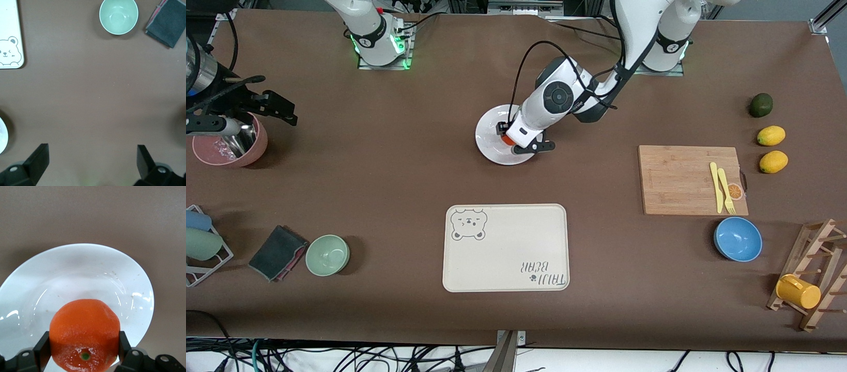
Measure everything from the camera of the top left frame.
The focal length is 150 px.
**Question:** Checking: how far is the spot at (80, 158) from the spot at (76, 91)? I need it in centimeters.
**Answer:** 28.2 cm

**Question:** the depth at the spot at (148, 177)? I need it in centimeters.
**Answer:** 9.6 cm

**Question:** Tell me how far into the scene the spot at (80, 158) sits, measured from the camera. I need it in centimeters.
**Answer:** 62.2 cm

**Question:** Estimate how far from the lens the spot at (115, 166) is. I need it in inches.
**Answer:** 24.2 in

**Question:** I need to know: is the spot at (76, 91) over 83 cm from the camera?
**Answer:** no

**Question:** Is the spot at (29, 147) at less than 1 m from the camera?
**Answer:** yes

